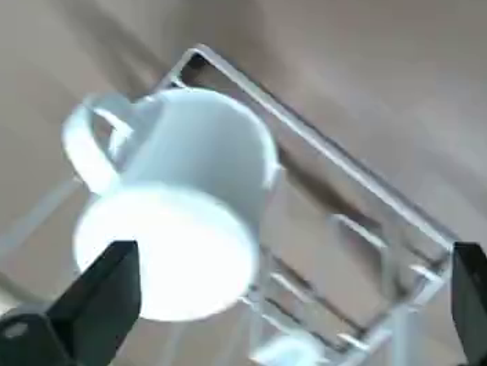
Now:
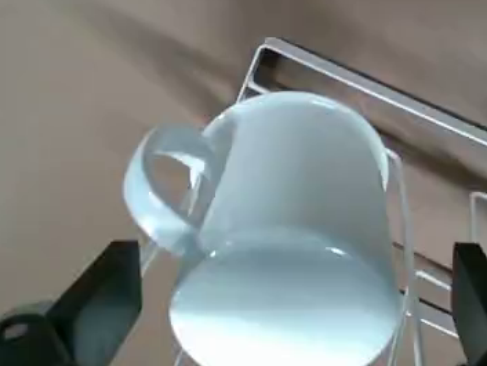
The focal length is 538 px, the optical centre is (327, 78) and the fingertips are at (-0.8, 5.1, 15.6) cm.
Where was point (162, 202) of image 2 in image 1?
[97, 146]
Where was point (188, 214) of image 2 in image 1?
[114, 161]
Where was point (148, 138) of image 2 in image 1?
[93, 98]
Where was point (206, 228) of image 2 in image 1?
[125, 175]
